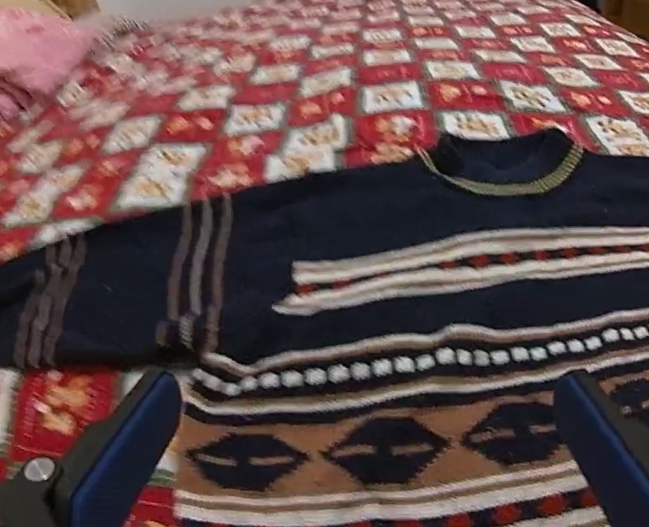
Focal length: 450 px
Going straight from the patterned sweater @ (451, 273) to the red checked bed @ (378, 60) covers 52 cm.
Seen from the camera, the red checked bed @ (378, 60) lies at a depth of 69 cm.
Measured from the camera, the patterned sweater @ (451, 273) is 31 cm away.
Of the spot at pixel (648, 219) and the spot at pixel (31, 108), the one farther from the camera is the spot at pixel (31, 108).
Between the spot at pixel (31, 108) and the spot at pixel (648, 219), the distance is 116 cm.
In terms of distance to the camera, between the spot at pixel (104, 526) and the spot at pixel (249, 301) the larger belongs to the spot at pixel (249, 301).
